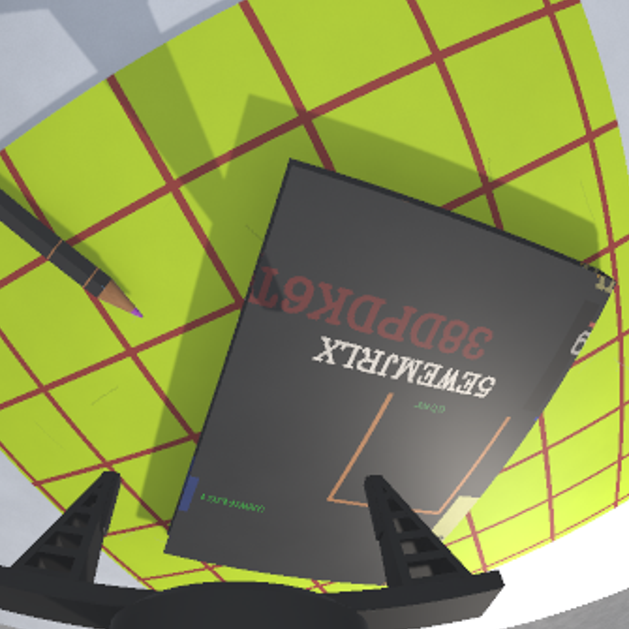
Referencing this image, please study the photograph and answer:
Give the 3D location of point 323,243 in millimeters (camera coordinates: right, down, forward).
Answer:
(3, -21, 145)

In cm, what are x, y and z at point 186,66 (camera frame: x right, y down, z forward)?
(-3.6, -7.3, 12.7)

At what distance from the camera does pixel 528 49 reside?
13.3 cm

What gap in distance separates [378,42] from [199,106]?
0.058m

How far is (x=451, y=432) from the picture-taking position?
18.8cm

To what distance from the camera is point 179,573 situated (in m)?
0.246

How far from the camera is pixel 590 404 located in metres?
0.210

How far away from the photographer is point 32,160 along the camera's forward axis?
0.438 feet

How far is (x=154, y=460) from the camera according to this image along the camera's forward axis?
199 mm

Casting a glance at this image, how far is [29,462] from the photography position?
19.8 centimetres

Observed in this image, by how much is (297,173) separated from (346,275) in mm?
35

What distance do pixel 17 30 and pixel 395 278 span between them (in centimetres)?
14.7

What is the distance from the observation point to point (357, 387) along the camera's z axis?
172mm
